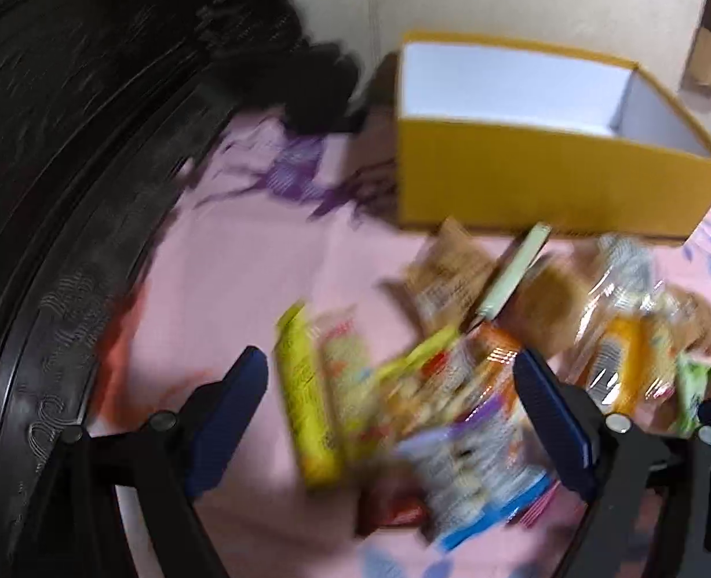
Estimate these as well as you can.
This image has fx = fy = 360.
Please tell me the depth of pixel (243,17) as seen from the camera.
296 millimeters

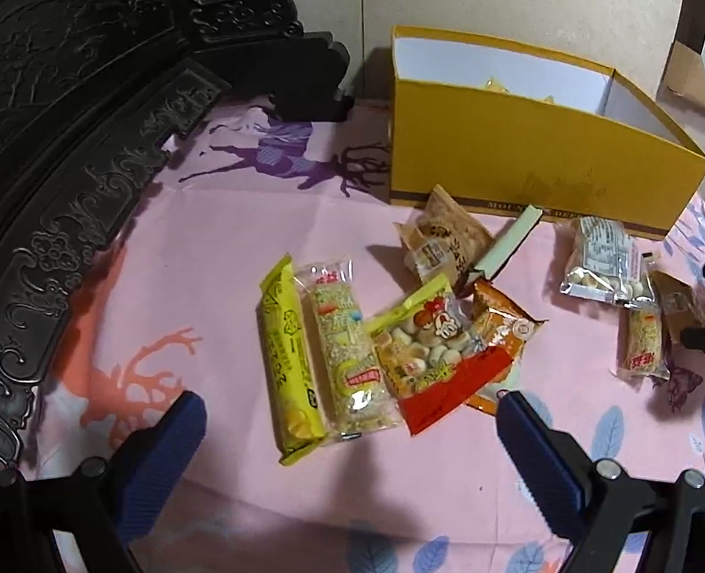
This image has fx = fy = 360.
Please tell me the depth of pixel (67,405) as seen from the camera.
191 millimeters

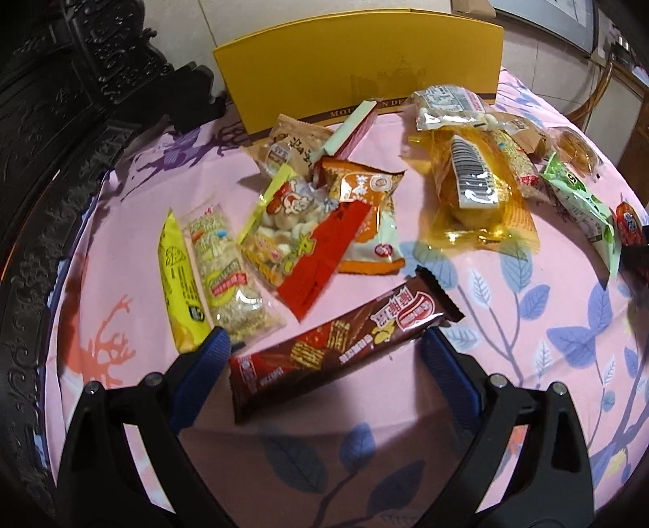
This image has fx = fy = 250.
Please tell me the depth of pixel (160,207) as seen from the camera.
226 millimeters

